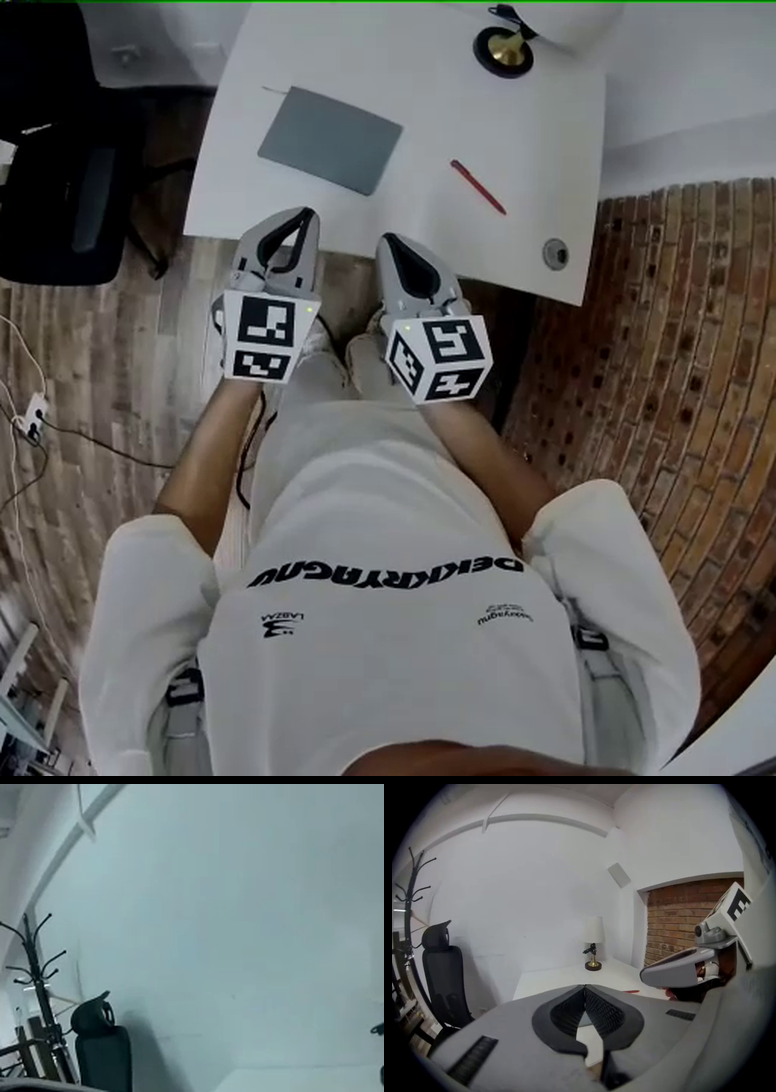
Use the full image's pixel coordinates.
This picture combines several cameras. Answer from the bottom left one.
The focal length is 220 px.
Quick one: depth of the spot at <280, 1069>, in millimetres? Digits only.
600

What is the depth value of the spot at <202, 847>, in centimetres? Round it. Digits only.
85

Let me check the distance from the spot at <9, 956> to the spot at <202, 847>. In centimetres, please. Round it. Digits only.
323

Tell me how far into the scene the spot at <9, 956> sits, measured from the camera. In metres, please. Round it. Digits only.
2.71

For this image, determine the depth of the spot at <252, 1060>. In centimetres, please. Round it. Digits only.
67

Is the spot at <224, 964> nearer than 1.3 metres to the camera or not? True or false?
True.

